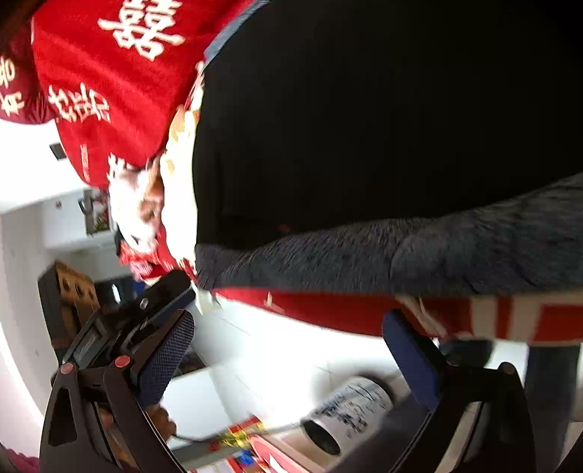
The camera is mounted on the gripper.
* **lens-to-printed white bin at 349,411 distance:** 0.532 metres
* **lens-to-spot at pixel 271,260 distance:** 0.161 metres
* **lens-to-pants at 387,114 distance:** 0.092 metres
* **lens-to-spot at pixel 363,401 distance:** 0.558 metres
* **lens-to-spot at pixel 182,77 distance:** 0.398 metres
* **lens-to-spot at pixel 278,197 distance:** 0.160 metres
